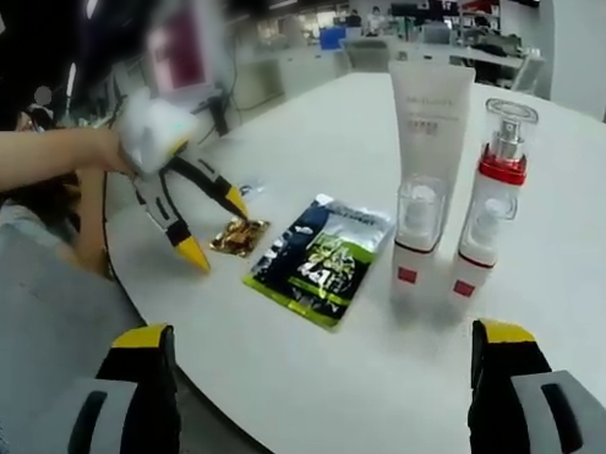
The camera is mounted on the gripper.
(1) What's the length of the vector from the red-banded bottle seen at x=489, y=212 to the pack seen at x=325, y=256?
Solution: I get 18.1 centimetres.
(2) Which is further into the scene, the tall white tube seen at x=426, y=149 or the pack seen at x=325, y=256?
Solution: My answer is the pack.
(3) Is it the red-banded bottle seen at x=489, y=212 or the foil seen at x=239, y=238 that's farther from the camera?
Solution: I think the foil.
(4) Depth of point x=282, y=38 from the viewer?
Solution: Roughly 350.8 centimetres from the viewpoint.
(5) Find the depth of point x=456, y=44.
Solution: Roughly 238.4 centimetres from the viewpoint.
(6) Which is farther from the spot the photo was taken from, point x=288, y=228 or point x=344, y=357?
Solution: The more distant is point x=288, y=228.
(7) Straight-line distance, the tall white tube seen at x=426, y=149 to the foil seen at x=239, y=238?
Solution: Looks like 24.7 centimetres.
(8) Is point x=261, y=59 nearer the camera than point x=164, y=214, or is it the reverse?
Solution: That would be point x=164, y=214.
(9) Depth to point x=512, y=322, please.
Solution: The depth is 16.8 centimetres.
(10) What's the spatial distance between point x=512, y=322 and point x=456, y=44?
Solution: 383.3 centimetres or so.
